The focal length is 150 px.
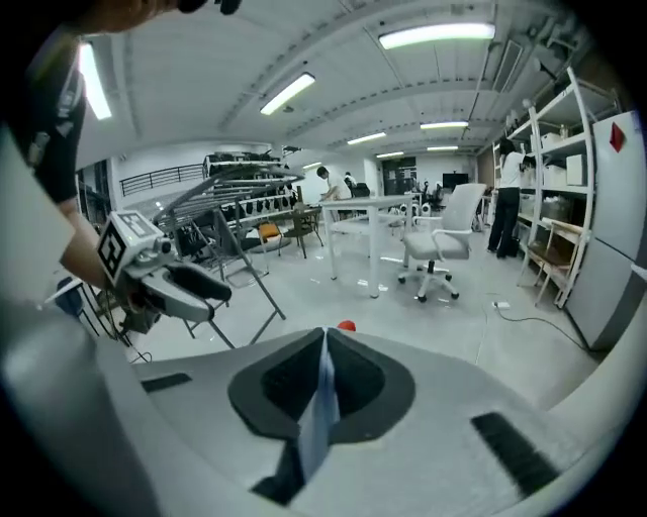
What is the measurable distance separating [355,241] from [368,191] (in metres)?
2.03

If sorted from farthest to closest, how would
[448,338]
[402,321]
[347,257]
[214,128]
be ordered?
[214,128], [347,257], [402,321], [448,338]

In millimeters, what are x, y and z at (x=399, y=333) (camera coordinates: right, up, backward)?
(478, -516, -852)

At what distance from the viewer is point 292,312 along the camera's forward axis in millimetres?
1189

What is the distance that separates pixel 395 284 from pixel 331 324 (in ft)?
2.45

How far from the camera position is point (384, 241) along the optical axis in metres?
2.53

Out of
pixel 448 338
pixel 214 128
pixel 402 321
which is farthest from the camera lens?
pixel 214 128

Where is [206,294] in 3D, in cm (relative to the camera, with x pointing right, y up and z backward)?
(-18.6, -6.4, -19.9)

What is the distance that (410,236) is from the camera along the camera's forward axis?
1.23 metres

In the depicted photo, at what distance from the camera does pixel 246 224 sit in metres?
3.29

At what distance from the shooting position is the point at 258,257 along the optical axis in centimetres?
253.6

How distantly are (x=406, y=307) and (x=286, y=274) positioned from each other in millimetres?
1379

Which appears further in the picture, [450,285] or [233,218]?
[233,218]

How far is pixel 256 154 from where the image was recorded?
307.6 centimetres

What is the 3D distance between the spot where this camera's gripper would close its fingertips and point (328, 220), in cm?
132.6

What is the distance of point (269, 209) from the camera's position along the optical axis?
137.16 inches

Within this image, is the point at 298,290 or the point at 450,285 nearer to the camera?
the point at 450,285

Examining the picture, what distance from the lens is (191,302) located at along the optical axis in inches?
5.05

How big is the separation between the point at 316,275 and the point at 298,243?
1.44 metres

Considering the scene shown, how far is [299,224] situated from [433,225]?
164.1 centimetres

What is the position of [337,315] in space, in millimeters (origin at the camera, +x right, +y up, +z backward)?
(90, -471, -1100)

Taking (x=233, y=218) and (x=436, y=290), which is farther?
(x=233, y=218)

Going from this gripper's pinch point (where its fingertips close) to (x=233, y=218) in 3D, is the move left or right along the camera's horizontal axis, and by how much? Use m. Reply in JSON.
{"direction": "left", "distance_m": 1.933}

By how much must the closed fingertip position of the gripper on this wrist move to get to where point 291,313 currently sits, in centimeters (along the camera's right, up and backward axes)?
(-26.7, -43.8, -107.0)

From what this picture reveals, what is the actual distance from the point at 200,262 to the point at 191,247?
34.7 cm

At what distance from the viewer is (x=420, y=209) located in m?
4.44

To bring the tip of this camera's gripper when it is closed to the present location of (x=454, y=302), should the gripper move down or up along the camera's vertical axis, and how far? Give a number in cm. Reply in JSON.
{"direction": "down", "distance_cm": 34.2}
